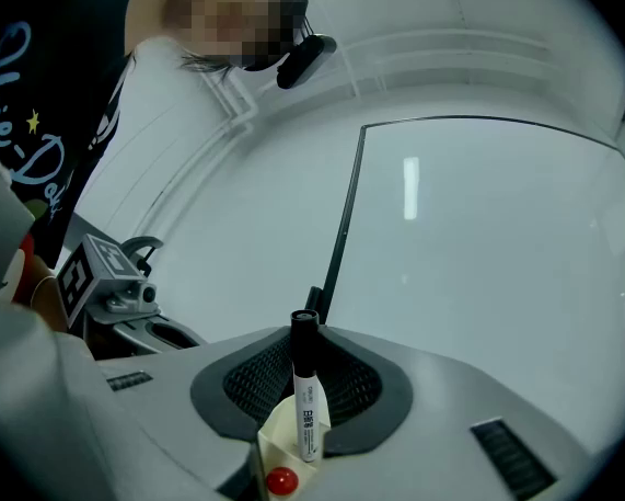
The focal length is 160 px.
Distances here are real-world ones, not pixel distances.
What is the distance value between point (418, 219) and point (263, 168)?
56.31 inches

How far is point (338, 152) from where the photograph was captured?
99.6 centimetres

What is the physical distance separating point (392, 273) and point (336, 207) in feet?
1.89

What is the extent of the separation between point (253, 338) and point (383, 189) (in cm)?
34.4

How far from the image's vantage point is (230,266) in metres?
0.90

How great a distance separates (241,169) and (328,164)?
3.653 feet

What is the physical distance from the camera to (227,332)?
0.70 metres

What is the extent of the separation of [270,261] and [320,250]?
0.26 meters

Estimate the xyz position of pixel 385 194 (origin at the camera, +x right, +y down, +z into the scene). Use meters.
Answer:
(0.149, -0.112, 0.309)

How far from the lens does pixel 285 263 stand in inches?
29.42

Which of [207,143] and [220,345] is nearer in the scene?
[220,345]

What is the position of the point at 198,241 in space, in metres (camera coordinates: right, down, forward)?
(-0.938, -0.065, 1.198)

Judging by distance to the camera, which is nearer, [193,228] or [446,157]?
[446,157]

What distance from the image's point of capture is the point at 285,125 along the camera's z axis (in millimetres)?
1764

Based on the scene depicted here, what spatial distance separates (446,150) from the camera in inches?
11.24

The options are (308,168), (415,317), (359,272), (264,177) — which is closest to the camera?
(415,317)

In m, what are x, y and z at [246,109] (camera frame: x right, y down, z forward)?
(-0.703, -1.515, 1.357)

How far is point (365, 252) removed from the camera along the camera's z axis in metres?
0.28

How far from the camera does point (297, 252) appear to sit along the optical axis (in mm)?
744

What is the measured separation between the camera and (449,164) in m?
0.27

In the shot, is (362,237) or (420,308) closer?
(420,308)

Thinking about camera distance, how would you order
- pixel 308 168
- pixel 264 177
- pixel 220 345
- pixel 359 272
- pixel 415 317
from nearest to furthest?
1. pixel 220 345
2. pixel 415 317
3. pixel 359 272
4. pixel 308 168
5. pixel 264 177

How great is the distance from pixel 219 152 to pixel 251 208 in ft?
3.13
